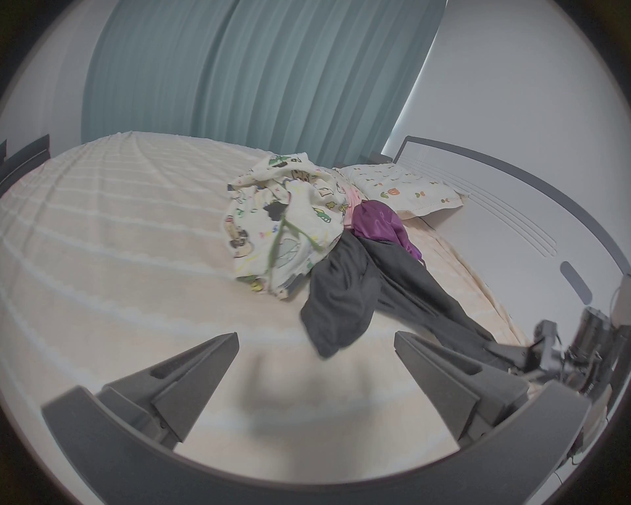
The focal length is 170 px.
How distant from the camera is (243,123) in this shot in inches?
43.14

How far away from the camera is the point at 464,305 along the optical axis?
1.102ft

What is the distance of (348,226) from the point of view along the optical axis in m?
0.35

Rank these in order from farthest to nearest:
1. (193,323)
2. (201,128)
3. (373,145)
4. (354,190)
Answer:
(373,145) > (201,128) > (354,190) > (193,323)

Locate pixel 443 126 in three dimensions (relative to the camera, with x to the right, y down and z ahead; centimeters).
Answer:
(75.3, -73.6, 69.8)

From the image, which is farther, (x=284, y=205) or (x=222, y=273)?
(x=284, y=205)

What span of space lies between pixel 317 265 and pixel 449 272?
496mm

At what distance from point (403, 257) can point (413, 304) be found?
7.9 centimetres

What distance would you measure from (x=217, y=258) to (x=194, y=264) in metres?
0.03

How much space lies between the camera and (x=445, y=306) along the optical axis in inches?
8.74

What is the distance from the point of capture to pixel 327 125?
1.19 meters

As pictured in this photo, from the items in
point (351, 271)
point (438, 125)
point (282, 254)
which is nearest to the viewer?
point (282, 254)

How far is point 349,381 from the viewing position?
147 millimetres

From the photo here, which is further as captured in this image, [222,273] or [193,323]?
[222,273]

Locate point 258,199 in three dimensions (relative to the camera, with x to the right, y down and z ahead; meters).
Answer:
(-0.096, -0.089, 0.273)

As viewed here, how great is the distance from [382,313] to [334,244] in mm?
127

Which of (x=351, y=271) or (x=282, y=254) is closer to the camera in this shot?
(x=282, y=254)

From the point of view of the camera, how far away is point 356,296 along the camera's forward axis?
20.0 centimetres

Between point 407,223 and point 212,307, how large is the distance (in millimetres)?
732

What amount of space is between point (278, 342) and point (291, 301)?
0.05 m

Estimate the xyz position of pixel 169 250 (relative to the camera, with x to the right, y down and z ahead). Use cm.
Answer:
(-19.9, -0.4, 19.0)

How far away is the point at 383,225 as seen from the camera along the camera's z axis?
11.60 inches

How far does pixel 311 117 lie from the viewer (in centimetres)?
113.8
